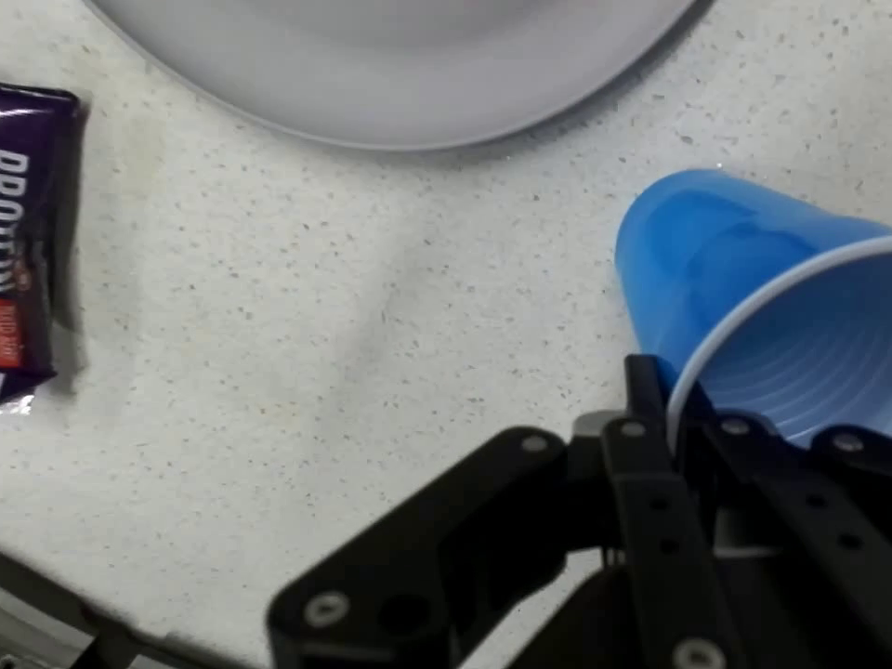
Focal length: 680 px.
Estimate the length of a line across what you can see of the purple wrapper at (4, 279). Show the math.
Real size ≈ 13.5 cm
Endpoints: (4, 84), (4, 400)
Size in pixels = 400 − 84 = 316 px
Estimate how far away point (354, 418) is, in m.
0.325
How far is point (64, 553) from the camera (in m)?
0.376
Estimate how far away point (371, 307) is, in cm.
29.8
